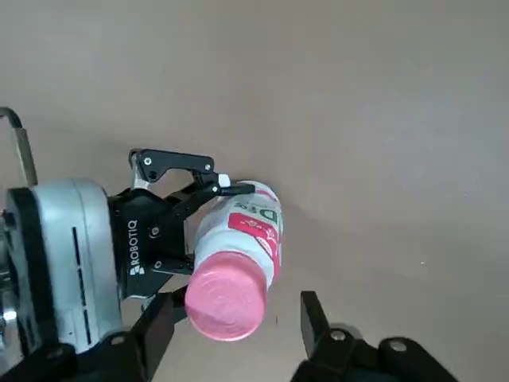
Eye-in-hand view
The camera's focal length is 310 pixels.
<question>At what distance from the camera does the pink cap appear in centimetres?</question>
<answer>14.1 cm.</answer>
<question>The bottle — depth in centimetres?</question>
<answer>16.3 cm.</answer>
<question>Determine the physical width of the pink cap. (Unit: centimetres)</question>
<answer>3.7 cm.</answer>
